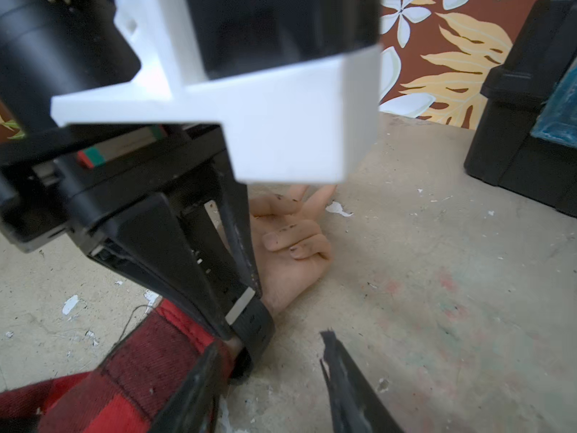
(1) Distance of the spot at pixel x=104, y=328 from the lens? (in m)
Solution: Roughly 0.185 metres.
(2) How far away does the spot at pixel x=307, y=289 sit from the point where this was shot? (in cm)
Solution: Maybe 21.1 centimetres.
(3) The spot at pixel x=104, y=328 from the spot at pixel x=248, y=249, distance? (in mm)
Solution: 156 millimetres or so.
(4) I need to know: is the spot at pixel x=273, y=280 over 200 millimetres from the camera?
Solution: No.
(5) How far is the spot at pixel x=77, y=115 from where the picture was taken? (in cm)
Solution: Around 6.8 centimetres.
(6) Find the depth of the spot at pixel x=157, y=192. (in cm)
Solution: I'd estimate 8.6 centimetres.
